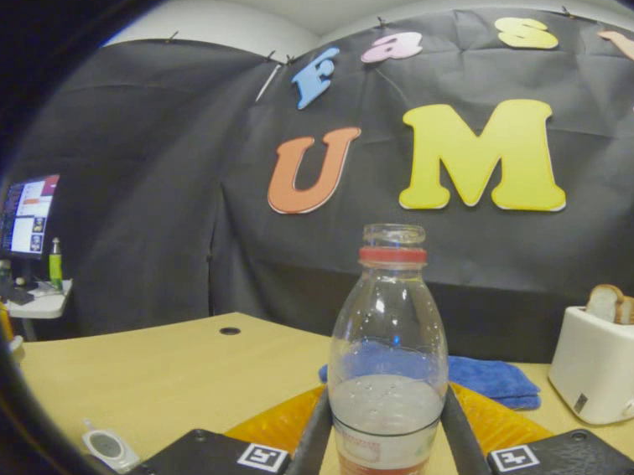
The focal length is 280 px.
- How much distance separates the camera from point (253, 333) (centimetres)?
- Somewhere near 61.5 centimetres.
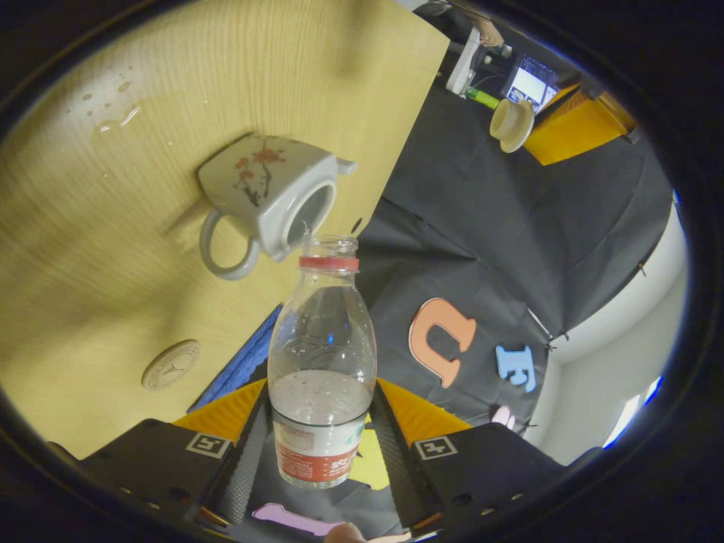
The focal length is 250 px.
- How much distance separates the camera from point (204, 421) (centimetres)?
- Somewhere near 6.9 centimetres.
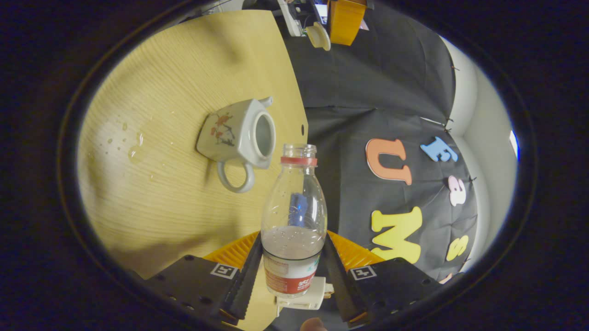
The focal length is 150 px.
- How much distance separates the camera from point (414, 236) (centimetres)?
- Somewhere near 51.2 centimetres.
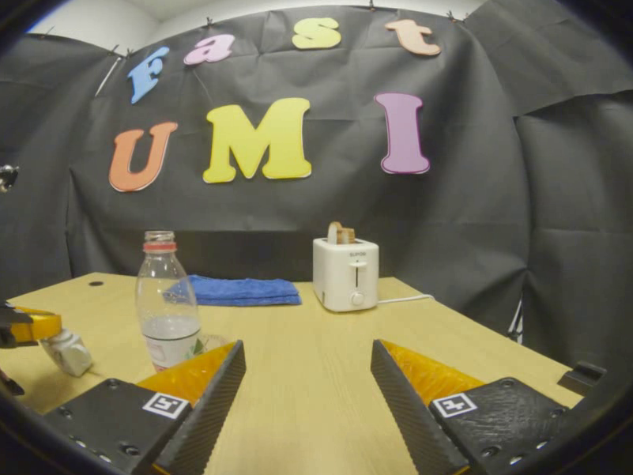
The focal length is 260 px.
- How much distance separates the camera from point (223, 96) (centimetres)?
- Somewhere near 81.9 centimetres.
